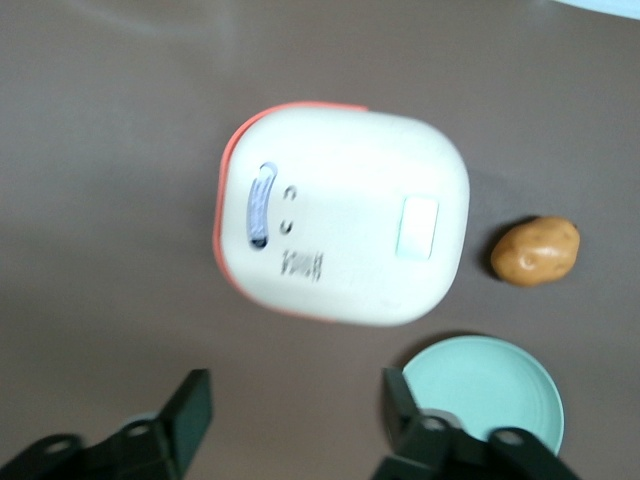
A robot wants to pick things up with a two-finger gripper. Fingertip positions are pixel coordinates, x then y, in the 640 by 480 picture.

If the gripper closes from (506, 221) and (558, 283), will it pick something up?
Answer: Yes

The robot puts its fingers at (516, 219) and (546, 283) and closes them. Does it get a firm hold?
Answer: Yes

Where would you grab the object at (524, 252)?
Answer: [[518, 214], [545, 288]]

